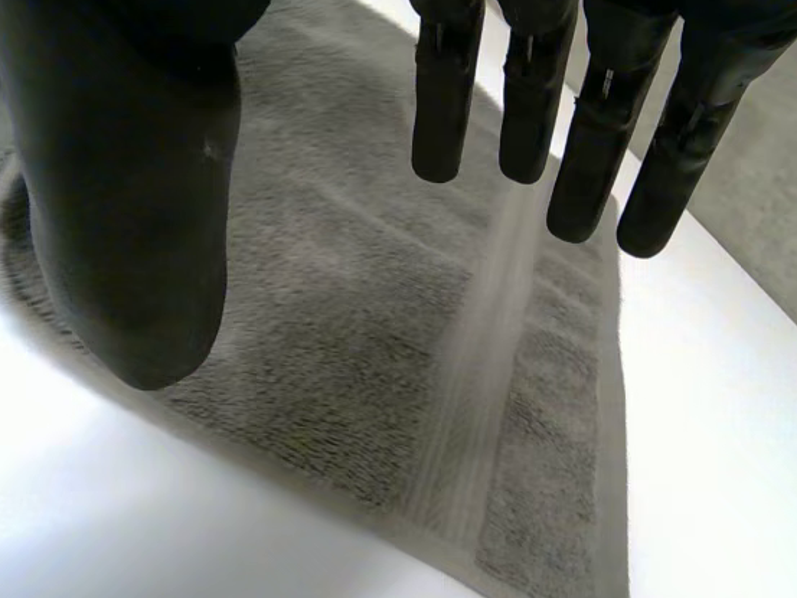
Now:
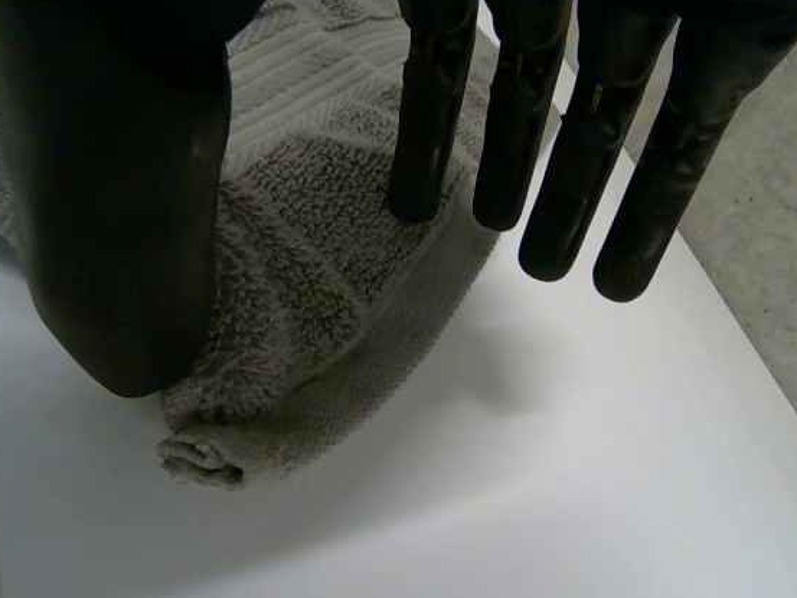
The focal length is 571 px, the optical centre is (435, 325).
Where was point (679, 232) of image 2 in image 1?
[717, 241]
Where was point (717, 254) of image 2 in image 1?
[753, 255]
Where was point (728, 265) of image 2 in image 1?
[765, 264]
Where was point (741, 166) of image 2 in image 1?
[760, 179]
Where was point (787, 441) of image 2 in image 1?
out of view
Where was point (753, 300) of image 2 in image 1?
[792, 290]
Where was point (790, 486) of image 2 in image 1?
out of view
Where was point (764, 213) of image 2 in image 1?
[788, 216]
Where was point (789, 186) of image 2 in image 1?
out of view
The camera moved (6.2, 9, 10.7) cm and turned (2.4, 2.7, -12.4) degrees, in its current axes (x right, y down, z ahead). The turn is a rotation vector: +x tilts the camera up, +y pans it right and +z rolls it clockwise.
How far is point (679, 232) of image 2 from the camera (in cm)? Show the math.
Match in image 1: (717, 241)
Lens distortion: small
With the camera's turn undone = (717, 241) rotated by (-2.4, -2.7, 12.4) degrees = (692, 325)
Disparity in y = 325 − 232 = 93 px
Pixels from centre = 325 − 325 = 0 px
Depth = (focal length × move down − pixels from centre × move ahead) ÷ disparity = (571 × 9 − 0 × 10.7) ÷ 93 = (5139 − 0) ÷ 93 = 5139 ÷ 93 = 55.3 cm
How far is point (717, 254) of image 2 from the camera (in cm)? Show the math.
Match in image 1: (753, 255)
Lens distortion: small
With the camera's turn undone = (753, 255) rotated by (-2.4, -2.7, 12.4) degrees = (723, 346)
Disparity in y = 346 − 254 = 92 px
Pixels from centre = 346 − 325 = 21 px
Depth = (focal length × move down − pixels from centre × move ahead) ÷ disparity = (571 × 9 − 21 × 10.7) ÷ 92 = (5139 − 224.7) ÷ 92 = 4914.3 ÷ 92 = 53.4 cm
